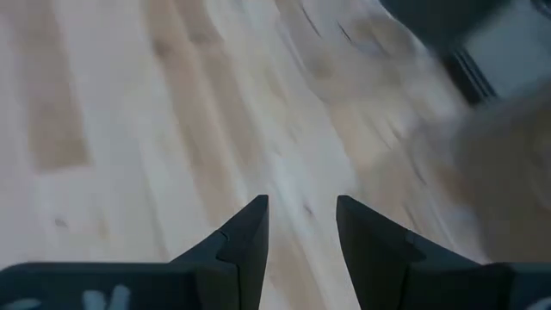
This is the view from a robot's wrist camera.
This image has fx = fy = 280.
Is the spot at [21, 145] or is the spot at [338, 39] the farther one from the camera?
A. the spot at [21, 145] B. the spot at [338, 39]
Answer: B
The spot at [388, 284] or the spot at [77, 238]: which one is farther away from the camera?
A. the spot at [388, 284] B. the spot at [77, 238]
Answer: B
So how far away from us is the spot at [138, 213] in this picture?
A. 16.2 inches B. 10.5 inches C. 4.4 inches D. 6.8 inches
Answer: B
